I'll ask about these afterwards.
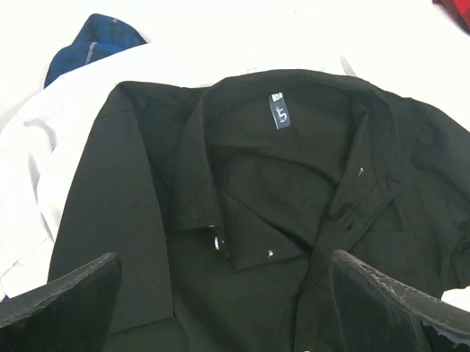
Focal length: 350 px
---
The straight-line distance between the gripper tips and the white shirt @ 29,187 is 260mm.
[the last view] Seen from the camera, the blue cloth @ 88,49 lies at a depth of 365mm.
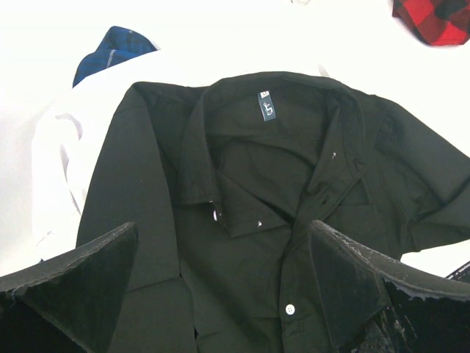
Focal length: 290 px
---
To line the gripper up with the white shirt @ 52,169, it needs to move 200mm to the left.
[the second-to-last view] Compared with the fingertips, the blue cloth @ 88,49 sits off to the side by 155mm to the left.
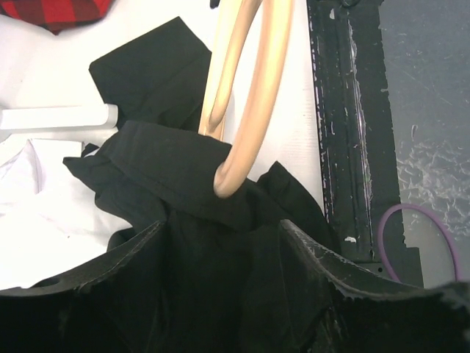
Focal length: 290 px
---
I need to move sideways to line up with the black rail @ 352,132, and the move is 180mm to the right.
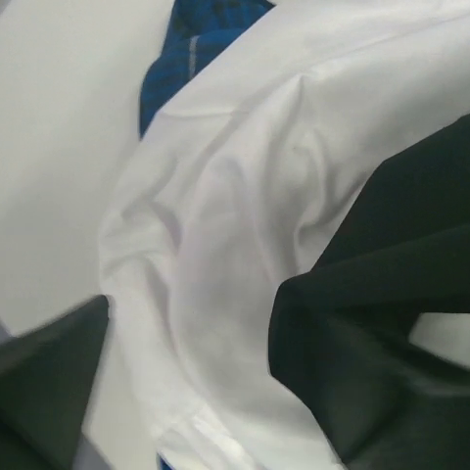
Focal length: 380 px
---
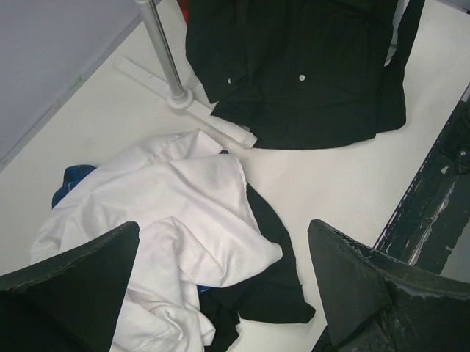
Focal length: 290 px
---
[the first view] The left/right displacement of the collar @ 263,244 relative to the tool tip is 26mm to the right.
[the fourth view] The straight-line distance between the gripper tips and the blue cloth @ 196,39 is 173mm.
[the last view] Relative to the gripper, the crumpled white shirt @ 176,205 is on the left.
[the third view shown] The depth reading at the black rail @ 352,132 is 423mm.
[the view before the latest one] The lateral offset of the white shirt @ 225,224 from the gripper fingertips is 6mm to the right.
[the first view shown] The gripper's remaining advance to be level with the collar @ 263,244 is 110mm.
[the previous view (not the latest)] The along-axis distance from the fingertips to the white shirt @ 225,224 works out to 51mm.
